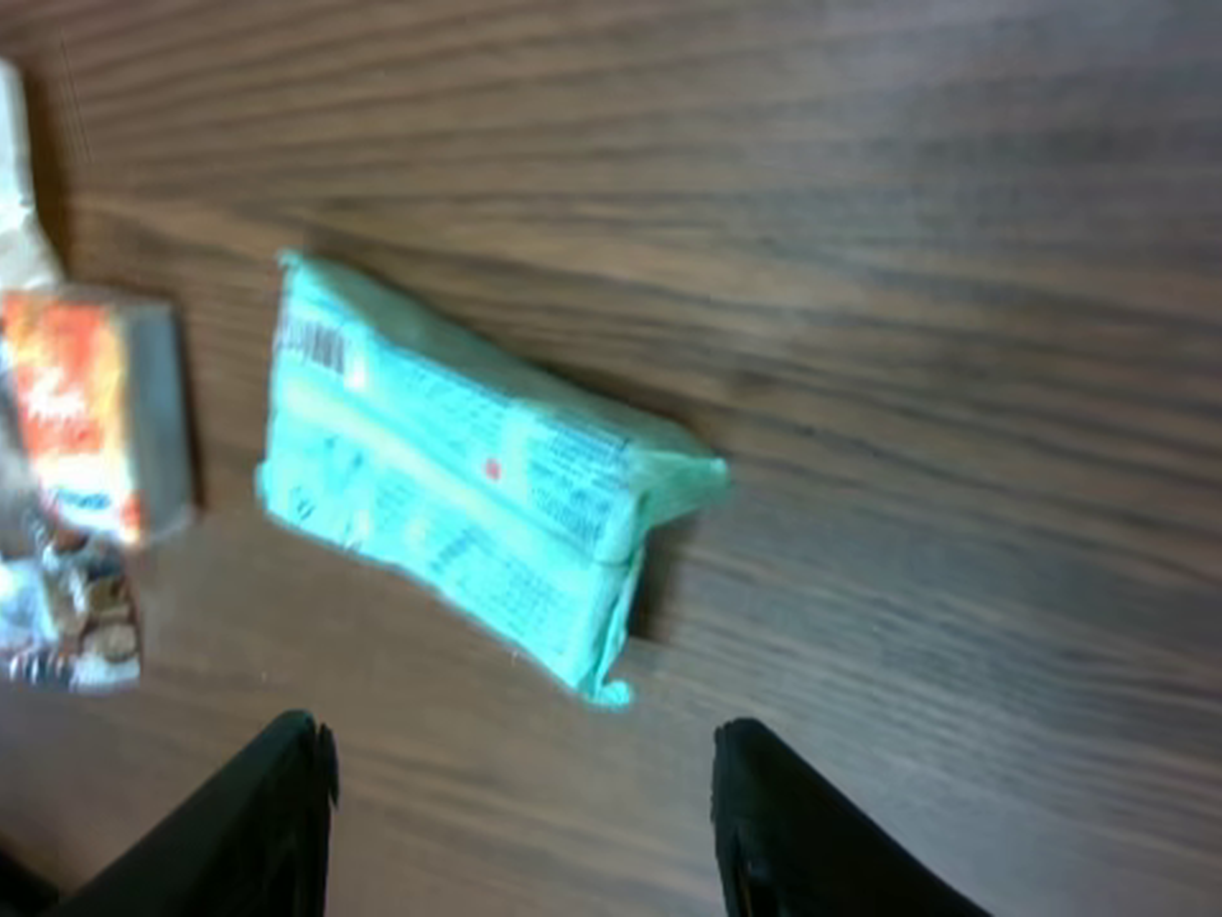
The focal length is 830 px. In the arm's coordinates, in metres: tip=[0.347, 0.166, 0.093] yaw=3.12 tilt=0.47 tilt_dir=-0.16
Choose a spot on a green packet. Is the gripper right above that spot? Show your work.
Green packet: at (454, 467)
Where the gripper would land: (751, 470)
Offset right in the picture ≈ -0.059 m
Offset up in the picture ≈ -0.001 m
Picture right, in the arm's axes = (cos(yaw), sin(yaw)) = (cos(3.12), sin(3.12)) = (-1.000, 0.022)
Picture up, in the arm's axes = (-sin(yaw), cos(yaw)) = (-0.022, -1.000)
Move = offset right * picture right + offset up * picture up = -0.059 * (-1.000, 0.022) + (-0.001) * (-0.022, -1.000) = (0.059, 0.000) m
Goal = tip + move = (0.347, 0.166) + (0.059, 0.000) = (0.406, 0.166) m
Length of the move = sqrt(0.059^2 + 0.000^2) = 0.059 m
Lined up (within 0.02 m)? 0.059 >= 0.02, so no
